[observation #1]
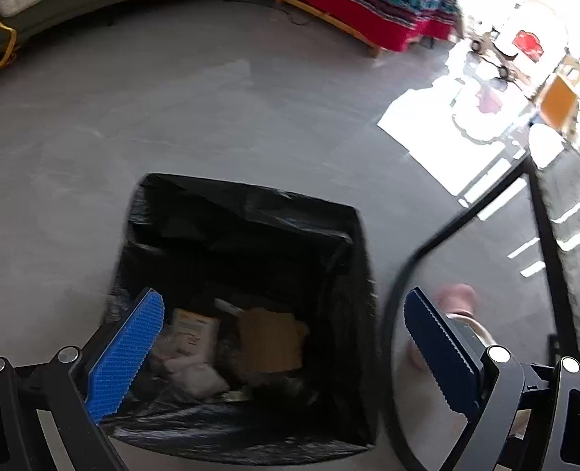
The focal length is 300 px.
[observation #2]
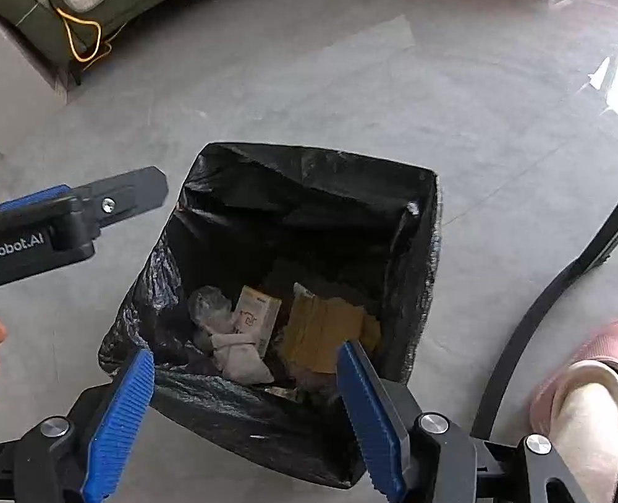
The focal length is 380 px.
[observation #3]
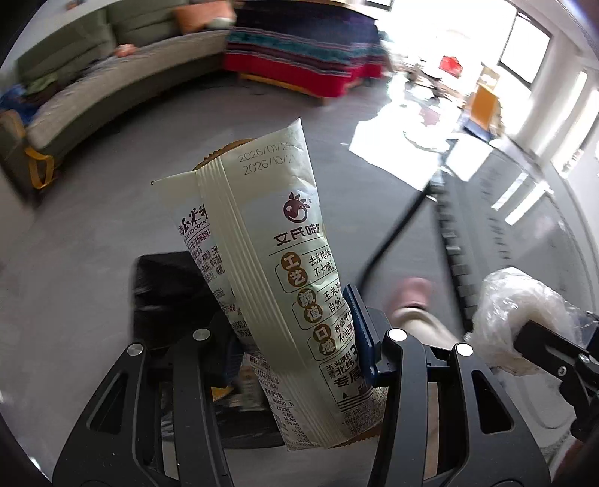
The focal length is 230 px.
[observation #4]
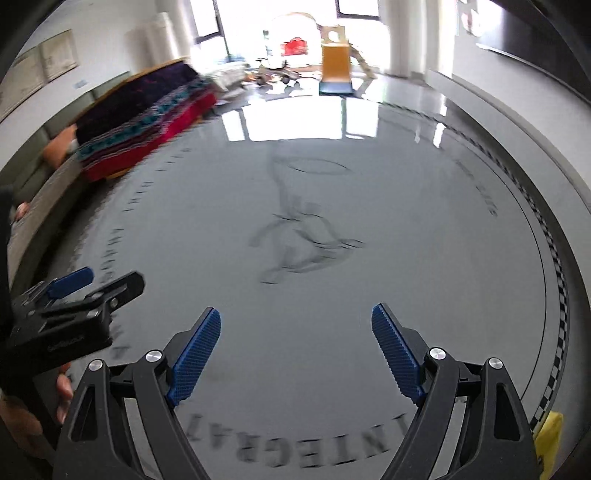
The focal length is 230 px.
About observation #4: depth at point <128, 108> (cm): 82.6
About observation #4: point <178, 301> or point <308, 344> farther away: point <178, 301>
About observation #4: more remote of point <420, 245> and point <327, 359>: point <420, 245>
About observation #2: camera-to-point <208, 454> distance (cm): 51.1
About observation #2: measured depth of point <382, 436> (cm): 8.1
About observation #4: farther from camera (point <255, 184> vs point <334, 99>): point <334, 99>
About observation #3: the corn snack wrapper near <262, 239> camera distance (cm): 7.3
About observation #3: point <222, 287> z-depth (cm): 7.7
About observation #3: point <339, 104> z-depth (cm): 128.8
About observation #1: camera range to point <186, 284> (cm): 44.4
